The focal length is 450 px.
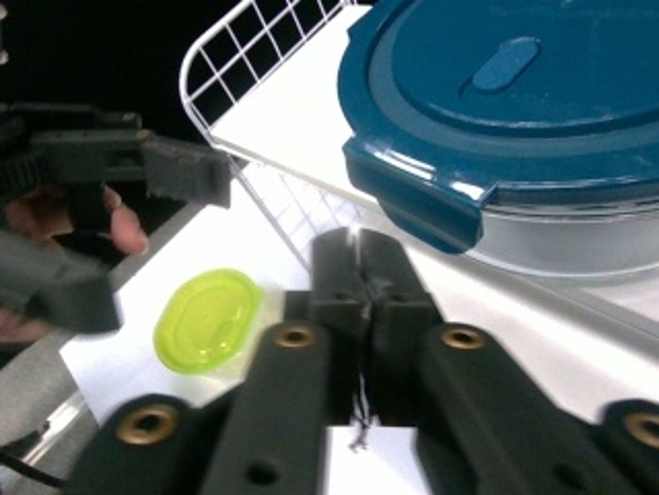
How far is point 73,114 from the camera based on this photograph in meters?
0.202

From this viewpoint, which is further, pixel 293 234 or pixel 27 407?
pixel 27 407

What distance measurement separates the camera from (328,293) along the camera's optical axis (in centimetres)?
8.2

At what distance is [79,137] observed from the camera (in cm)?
19.2

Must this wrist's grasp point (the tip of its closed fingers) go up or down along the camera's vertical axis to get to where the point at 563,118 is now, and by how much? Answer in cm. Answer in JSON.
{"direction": "up", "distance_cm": 4.2}

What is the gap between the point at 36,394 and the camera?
4.786 feet

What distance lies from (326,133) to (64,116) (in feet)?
0.440

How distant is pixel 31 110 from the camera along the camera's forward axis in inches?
7.38

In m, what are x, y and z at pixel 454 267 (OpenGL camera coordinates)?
(0.107, -0.017, -0.391)

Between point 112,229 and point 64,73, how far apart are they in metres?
0.813

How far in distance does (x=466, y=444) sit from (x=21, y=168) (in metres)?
0.191

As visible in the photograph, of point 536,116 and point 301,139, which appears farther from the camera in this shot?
point 301,139

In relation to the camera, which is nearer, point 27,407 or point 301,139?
point 301,139

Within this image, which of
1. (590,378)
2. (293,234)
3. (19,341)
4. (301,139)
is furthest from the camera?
(293,234)

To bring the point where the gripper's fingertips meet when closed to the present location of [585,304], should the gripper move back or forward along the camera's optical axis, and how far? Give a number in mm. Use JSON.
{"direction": "forward", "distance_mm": 46}

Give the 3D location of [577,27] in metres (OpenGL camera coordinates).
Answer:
(0.079, 0.070, -0.146)

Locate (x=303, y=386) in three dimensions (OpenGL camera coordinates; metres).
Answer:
(-0.004, -0.019, -0.060)

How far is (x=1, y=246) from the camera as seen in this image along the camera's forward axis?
135mm

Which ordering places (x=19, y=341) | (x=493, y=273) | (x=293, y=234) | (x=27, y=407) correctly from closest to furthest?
(x=19, y=341), (x=493, y=273), (x=293, y=234), (x=27, y=407)

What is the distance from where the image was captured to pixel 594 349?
0.314 meters

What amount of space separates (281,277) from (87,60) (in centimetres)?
70.0

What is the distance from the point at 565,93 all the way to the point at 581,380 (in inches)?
9.44

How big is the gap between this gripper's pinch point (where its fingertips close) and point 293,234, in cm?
39.1

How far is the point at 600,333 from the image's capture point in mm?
318

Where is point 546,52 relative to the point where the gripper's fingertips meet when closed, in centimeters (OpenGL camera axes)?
(6.6, 6.9, -3.3)

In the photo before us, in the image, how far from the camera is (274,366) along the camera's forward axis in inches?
2.54

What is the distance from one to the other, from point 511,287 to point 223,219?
355 mm
